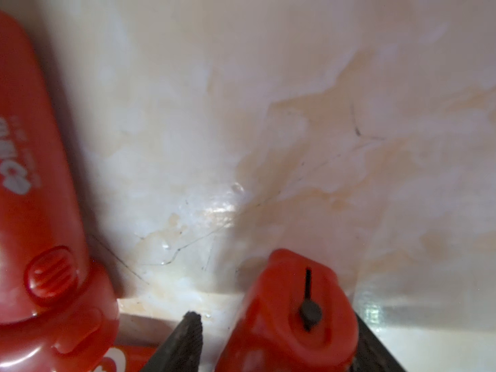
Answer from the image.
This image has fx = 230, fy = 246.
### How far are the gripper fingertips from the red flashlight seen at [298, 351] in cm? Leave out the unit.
4.3

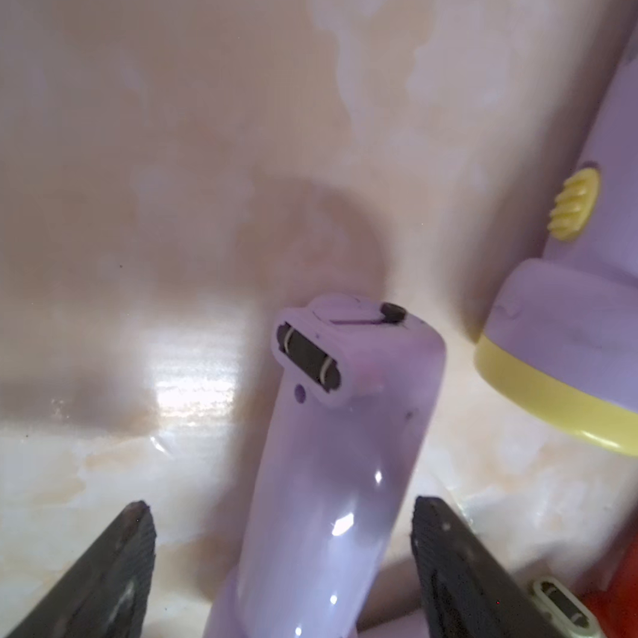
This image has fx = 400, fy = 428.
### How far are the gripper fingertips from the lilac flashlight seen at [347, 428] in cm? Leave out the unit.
3.4

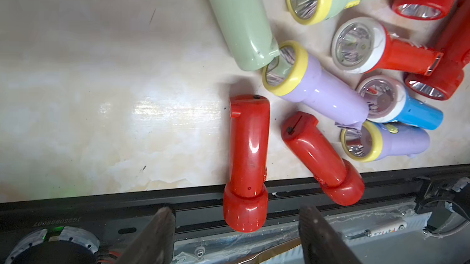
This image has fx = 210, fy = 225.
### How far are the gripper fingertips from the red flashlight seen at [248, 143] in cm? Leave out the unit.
9.3

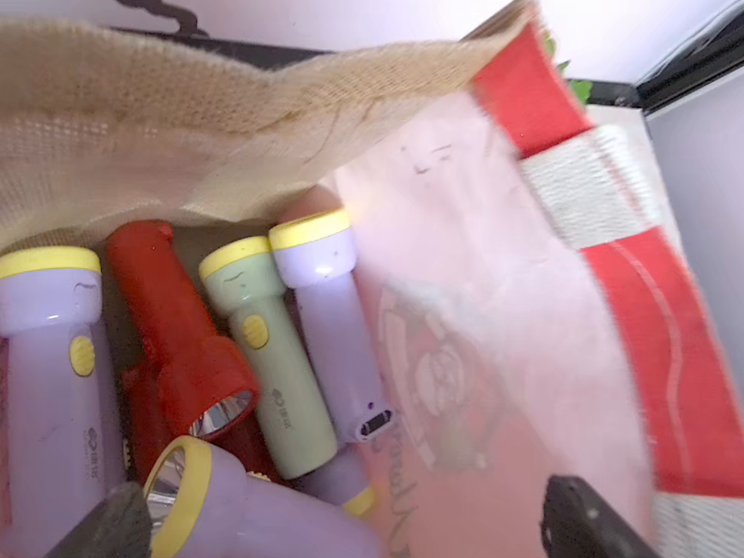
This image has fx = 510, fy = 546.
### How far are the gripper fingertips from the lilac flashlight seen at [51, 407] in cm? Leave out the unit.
17.7

